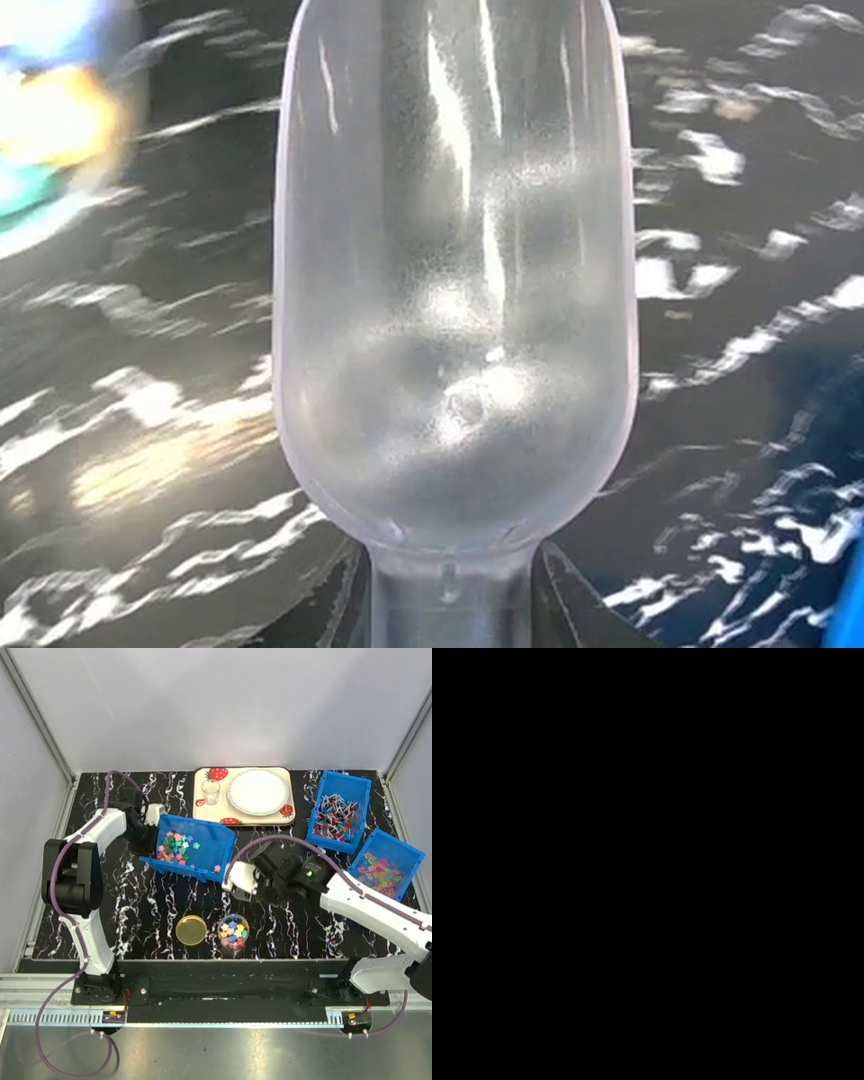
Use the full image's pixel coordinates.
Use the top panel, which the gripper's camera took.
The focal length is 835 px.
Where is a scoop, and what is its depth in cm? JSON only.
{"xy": [454, 245], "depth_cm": 12.9}
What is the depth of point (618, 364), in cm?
13.3
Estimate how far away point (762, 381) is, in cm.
34.8
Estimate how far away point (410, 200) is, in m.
0.128
